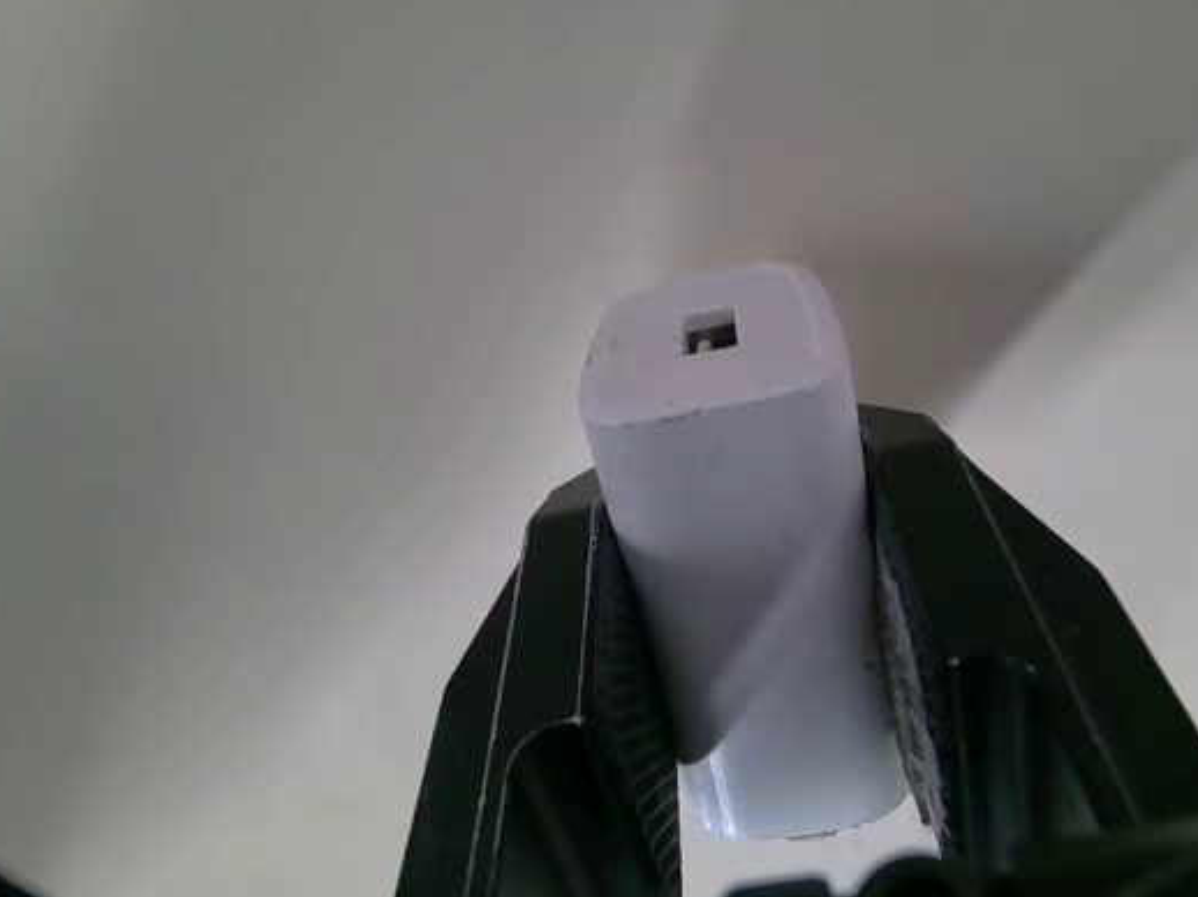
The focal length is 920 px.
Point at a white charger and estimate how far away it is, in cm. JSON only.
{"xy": [743, 558], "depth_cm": 7.3}
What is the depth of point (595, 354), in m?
0.080
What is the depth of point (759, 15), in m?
0.096
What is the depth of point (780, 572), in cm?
7.3
